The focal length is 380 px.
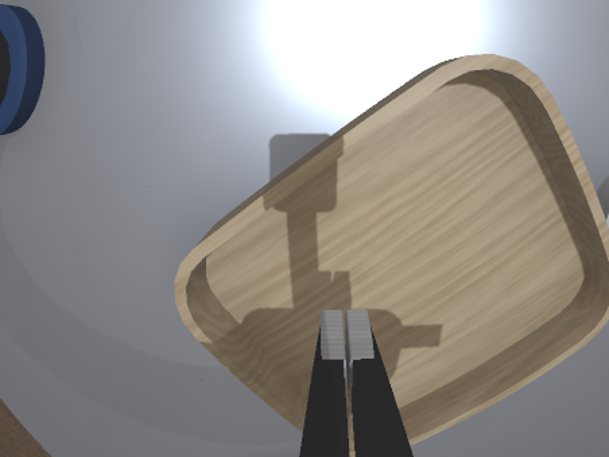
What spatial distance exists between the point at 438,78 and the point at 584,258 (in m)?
0.157

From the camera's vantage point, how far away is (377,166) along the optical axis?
0.613 feet

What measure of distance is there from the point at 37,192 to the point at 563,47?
342 mm

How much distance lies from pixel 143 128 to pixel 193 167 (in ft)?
0.123

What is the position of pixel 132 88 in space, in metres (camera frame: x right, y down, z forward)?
(-0.098, -0.076, 0.186)

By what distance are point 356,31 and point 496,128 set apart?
0.088 metres

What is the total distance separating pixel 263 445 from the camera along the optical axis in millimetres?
281

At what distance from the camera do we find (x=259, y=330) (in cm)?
23.1

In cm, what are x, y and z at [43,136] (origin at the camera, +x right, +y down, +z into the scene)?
(-17.2, -5.6, 20.2)

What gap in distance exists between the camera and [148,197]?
0.209m

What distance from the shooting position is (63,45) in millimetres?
180

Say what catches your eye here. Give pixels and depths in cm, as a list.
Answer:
- tray (418, 248): 20.1 cm

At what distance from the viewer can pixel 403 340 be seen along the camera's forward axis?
22.4 centimetres

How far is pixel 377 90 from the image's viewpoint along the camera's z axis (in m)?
0.176

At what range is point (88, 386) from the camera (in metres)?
0.282
